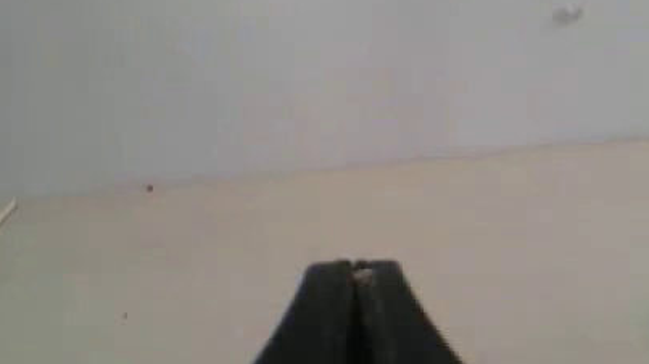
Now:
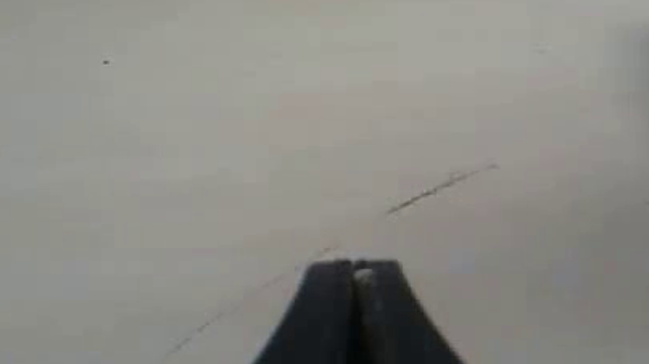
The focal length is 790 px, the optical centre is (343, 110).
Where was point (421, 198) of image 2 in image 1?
out of view
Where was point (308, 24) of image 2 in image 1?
hidden
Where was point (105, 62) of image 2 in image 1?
[125, 315]
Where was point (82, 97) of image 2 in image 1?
[101, 354]
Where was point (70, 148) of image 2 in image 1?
out of view
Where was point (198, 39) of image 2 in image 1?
[215, 290]
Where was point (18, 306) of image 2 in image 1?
out of view
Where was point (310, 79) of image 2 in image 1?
hidden
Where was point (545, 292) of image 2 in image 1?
out of view
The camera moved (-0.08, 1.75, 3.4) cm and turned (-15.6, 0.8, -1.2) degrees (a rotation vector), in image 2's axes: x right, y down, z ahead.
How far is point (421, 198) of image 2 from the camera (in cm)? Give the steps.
In image 1: out of view, so can't triangulate
Depth: about 38.8 cm
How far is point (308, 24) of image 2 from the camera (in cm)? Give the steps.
In image 1: hidden, so can't triangulate
Depth: about 54.1 cm
